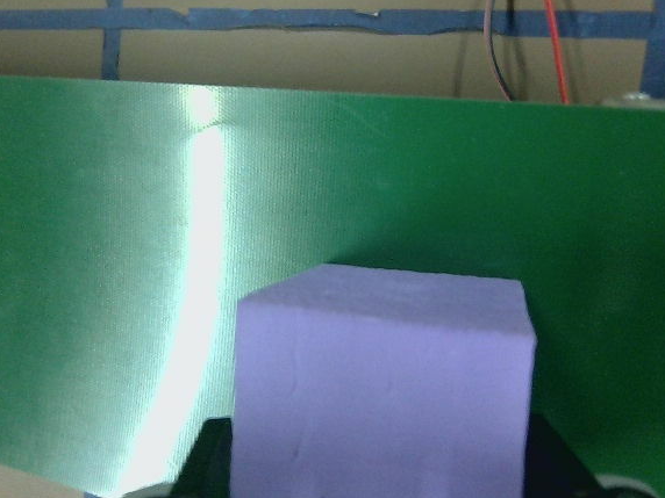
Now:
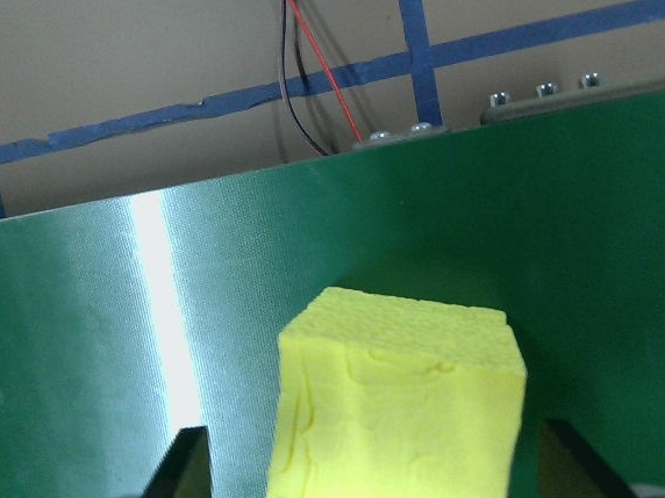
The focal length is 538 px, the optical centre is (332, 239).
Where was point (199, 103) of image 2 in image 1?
[374, 14]
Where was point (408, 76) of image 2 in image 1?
[643, 41]
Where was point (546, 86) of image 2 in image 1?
out of view
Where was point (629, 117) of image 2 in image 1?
out of view
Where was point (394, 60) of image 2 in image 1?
[631, 19]
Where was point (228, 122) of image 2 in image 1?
[402, 44]
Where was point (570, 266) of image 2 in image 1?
out of view
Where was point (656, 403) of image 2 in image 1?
out of view
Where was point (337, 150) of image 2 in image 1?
hidden
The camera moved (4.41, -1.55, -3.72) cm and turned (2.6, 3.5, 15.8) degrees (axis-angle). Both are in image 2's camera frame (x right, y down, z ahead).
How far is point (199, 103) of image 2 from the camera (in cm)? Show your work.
In image 1: (374, 14)
Lens distortion: small
Corrected for the turn = (374, 14) rotated by (-2.6, -3.5, -15.8) degrees = (283, 43)
Parallax in x = 283 - 199 = 84 px
Pixels from centre = 283 - 332 = -49 px
Depth = (focal length × move right - pixels from centre × move ahead) / parallax = (538 × 4.41 - (-49) × (-3.72)) / 84 = (2372.58 - 182.28) / 84 = 2190.3 / 84 = 26.1 cm
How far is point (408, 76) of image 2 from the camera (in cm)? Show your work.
In image 1: (643, 41)
Lens distortion: small
Corrected for the turn = (643, 41) rotated by (-2.6, -3.5, -15.8) degrees = (537, 5)
Parallax in x = 537 - 408 = 129 px
Pixels from centre = 537 - 332 = 205 px
Depth = (focal length × move right - pixels from centre × move ahead) / parallax = (538 × 4.41 - 205 × (-3.72)) / 129 = (2372.58 - (-762.6)) / 129 = 3135.18 / 129 = 24.3 cm
